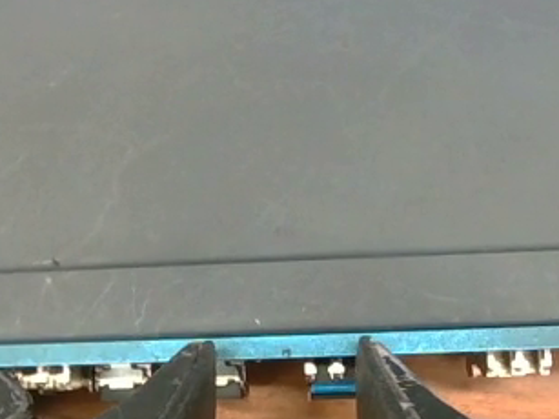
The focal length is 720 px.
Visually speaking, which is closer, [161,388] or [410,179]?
[161,388]

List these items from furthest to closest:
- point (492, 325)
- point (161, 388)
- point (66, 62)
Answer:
point (66, 62)
point (492, 325)
point (161, 388)

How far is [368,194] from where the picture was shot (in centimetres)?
15.4

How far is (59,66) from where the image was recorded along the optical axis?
0.551ft

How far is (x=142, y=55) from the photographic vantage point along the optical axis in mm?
167

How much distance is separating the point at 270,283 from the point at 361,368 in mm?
30

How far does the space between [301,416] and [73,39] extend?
109 mm

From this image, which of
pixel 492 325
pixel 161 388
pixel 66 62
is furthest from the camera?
pixel 66 62

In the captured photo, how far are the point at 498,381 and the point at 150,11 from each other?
126mm

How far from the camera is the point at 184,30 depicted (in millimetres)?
168

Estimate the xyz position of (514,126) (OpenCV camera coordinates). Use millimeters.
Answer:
(51, -18, 155)

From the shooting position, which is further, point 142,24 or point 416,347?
point 142,24

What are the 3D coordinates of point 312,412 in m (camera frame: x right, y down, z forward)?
(0.009, 0.054, 0.185)

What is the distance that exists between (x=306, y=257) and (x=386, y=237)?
0.02 metres

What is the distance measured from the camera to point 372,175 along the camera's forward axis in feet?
0.51

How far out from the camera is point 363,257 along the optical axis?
0.15 m

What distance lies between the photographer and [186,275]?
6.03 inches

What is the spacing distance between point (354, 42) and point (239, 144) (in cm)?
3.5

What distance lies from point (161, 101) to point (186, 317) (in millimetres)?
49

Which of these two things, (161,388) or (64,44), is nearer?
(161,388)

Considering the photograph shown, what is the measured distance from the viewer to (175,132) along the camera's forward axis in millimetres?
161

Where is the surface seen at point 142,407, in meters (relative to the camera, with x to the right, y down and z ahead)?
(-0.020, 0.029, 0.103)

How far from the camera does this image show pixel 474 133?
0.16 meters
